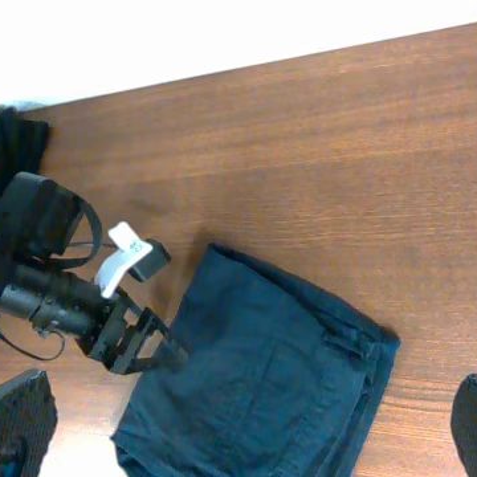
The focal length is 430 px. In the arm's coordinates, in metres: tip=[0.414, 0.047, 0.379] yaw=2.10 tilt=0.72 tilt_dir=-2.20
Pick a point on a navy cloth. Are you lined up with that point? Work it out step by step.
Navy cloth: at (261, 411)
Where the gripper would land, going straight down: (378, 347)
Gap right in the picture ≈ -0.128 m
Gap up in the picture ≈ -0.071 m
Picture right, in the arm's axes = (cos(yaw), sin(yaw)) = (cos(2.10), sin(2.10)) = (-0.505, 0.863)
Picture up, in the arm's axes = (-sin(yaw), cos(yaw)) = (-0.863, -0.505)
Move = gap right × picture right + gap up × picture up = -0.128 × (-0.505, 0.863) + (-0.071) × (-0.863, -0.505) = (0.126, -0.075) m
Goal = tip + move = (0.414, 0.047) + (0.126, -0.075) = (0.540, -0.028) m
Length of the move = √(0.126² + (-0.075)²) = 0.147 m
Lined up (within 0.02 m)? 0.147 ≥ 0.02, so no
